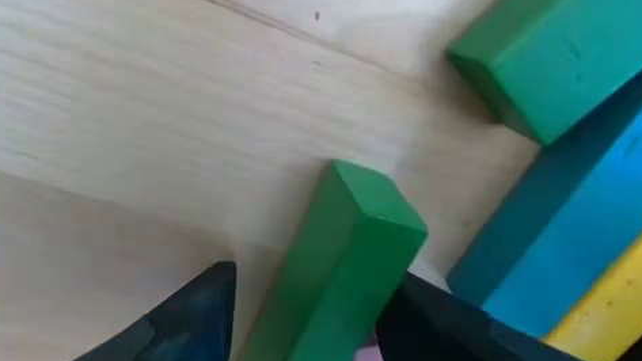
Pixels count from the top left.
Is pulling the green block at <361, 236> to the right in the photo a way to move it away from the long blue block at <599, 185>?

No.

If the right half of the photo were blacked out, could you still see the long blue block at <599, 185>?

No.

